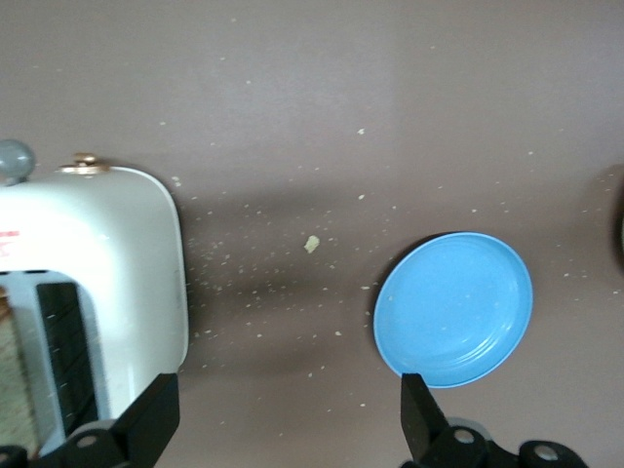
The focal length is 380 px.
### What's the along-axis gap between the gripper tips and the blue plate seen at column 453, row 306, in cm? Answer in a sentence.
The along-axis distance from the fingertips to the blue plate seen at column 453, row 306 works out to 29.4 centimetres.

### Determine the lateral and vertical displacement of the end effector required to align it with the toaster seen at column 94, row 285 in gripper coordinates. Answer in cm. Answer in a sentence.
To center the toaster seen at column 94, row 285 on the tool axis, the gripper moves 13.1 centimetres to the left and 2.6 centimetres up.

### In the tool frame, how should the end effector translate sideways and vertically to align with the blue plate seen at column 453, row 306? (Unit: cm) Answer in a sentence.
The sideways and vertical offset from the gripper's axis to the blue plate seen at column 453, row 306 is 17.9 centimetres to the right and 4.8 centimetres down.

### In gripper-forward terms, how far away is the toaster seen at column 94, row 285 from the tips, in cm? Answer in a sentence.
The fingertips would draw even with the toaster seen at column 94, row 285 after a forward move of 7.7 centimetres.

